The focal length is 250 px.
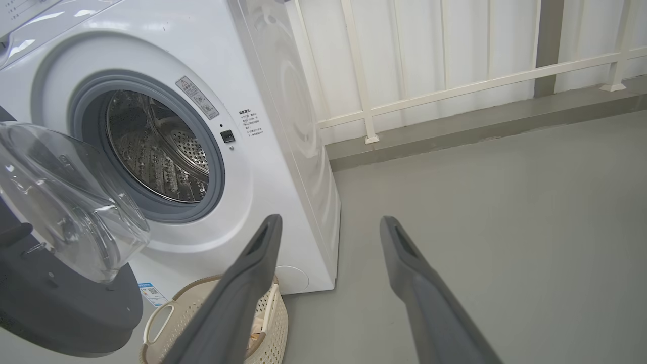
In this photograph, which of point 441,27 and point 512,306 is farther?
point 441,27

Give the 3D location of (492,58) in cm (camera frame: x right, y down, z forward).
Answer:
(73.6, -51.8, 104.5)

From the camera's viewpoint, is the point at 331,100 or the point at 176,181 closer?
the point at 176,181

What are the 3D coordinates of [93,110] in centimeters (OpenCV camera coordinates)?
(-44.9, -13.6, 48.3)

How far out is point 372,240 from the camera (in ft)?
2.495

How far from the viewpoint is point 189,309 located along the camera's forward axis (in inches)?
23.63

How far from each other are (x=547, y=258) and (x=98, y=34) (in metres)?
0.971

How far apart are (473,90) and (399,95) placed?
0.329 m

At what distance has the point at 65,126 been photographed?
1.553 feet

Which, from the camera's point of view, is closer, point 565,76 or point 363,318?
point 363,318

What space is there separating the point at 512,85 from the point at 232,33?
1.373 m

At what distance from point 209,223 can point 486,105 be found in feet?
4.518

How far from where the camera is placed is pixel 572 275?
0.493 m

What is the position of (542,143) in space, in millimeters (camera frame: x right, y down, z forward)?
(860, -139, 939)

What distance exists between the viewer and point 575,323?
0.420 m

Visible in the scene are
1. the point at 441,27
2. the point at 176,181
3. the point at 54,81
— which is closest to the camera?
the point at 54,81

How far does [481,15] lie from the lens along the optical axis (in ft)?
3.332

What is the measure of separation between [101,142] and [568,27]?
1.693 meters

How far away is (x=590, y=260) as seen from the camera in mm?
507

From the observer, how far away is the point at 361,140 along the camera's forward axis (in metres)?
1.332

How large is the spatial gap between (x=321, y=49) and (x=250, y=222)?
951 mm

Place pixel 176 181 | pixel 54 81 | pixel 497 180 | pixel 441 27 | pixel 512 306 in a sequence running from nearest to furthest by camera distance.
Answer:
pixel 54 81
pixel 512 306
pixel 176 181
pixel 497 180
pixel 441 27

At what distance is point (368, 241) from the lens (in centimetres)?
76.1
